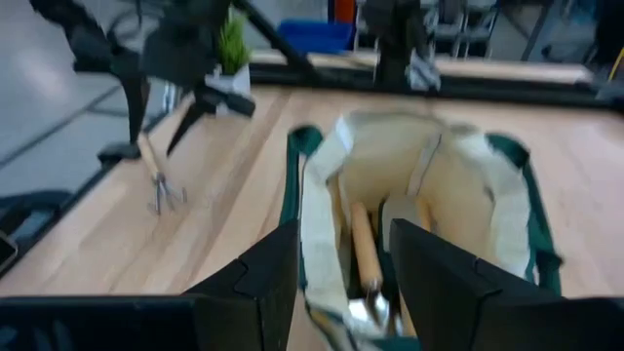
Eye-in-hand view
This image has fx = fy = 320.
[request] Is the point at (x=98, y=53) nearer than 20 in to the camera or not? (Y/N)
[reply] Y
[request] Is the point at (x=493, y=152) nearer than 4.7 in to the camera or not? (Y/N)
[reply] N
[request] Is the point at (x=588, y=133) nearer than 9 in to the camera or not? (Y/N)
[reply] N
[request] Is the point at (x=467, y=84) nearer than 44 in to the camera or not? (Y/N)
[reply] Y
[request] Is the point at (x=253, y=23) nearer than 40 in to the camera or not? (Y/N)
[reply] Y
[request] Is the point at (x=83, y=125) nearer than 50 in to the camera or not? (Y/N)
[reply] N
